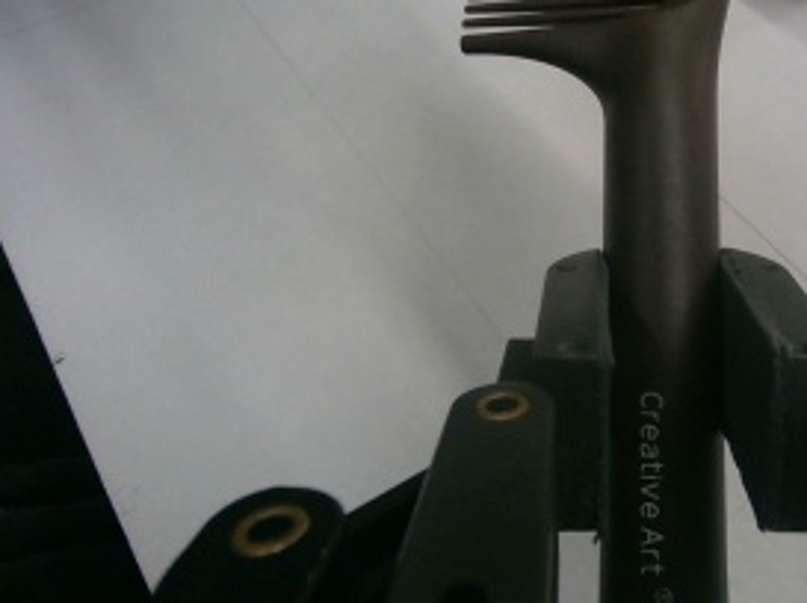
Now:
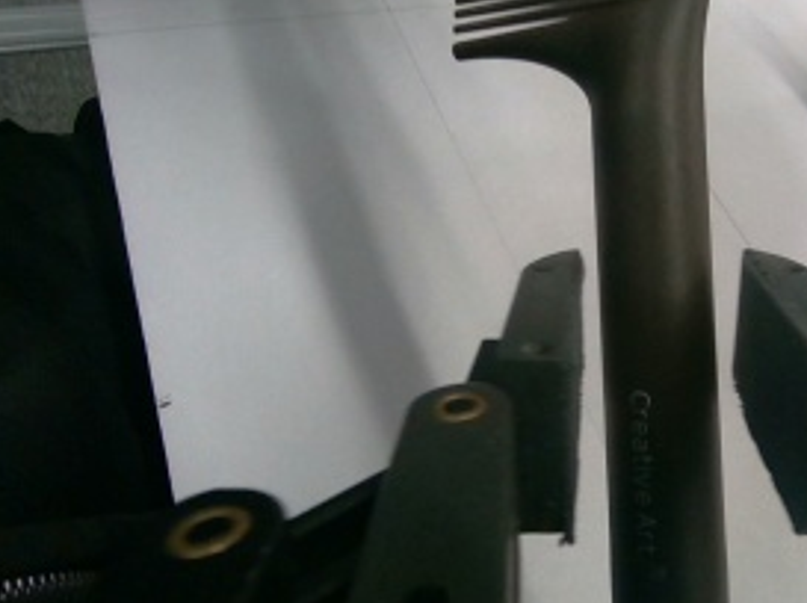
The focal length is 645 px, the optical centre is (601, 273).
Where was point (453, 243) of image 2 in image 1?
[306, 163]
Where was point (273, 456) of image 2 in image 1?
[168, 384]
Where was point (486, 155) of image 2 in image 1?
[325, 75]
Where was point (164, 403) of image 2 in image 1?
[58, 359]
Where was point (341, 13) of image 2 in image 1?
out of view
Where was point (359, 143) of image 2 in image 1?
[201, 98]
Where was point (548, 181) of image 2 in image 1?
[390, 83]
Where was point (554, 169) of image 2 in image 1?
[395, 70]
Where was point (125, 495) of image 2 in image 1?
[53, 448]
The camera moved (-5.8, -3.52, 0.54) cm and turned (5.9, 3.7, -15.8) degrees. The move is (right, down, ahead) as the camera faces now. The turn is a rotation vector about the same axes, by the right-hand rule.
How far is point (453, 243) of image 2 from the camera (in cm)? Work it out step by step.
In image 1: (306, 163)
Lens distortion: small
Corrected for the turn = (306, 163) rotated by (-5.9, -3.7, 15.8) degrees = (294, 145)
Disparity in x = 294 − 453 = -159 px
Pixels from centre = 294 − 601 = -307 px
Depth = (focal length × move right − pixels from centre × move ahead) ÷ disparity = (645 × (-5.8) − (-307) × 0.54) ÷ (-159) = (-3741 − (-165.78)) ÷ (-159) = -3575.22 ÷ (-159) = 22.5 cm
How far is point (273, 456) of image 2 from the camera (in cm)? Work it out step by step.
In image 1: (168, 384)
Lens distortion: small
Corrected for the turn = (168, 384) rotated by (-5.9, -3.7, 15.8) degrees = (74, 323)
Disparity in x = 74 − 273 = -199 px
Pixels from centre = 74 − 601 = -527 px
Depth = (focal length × move right − pixels from centre × move ahead) ÷ disparity = (645 × (-5.8) − (-527) × 0.54) ÷ (-199) = (-3741 − (-284.58)) ÷ (-199) = -3456.42 ÷ (-199) = 17.4 cm
